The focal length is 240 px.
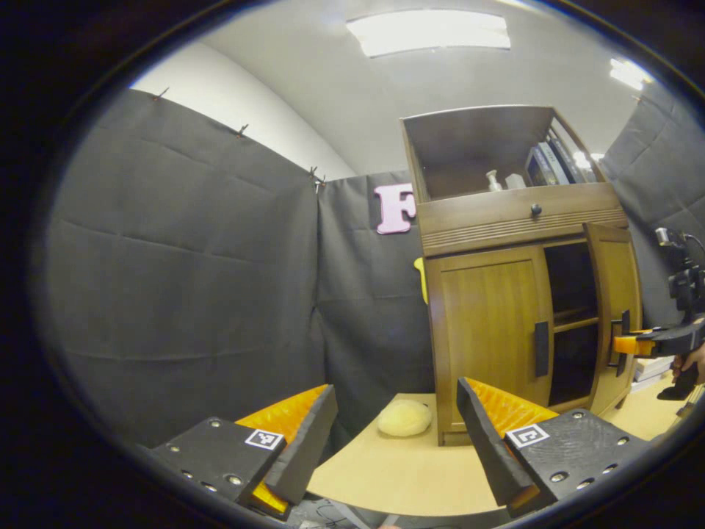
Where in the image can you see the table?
[393,470]

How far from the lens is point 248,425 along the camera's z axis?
0.072 metres

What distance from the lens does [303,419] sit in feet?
0.279

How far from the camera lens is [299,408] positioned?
0.312 feet

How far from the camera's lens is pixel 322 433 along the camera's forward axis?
0.089 metres

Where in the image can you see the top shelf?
[511,180]

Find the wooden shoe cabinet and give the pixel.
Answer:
(511, 220)

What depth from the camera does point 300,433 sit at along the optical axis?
7.2 centimetres
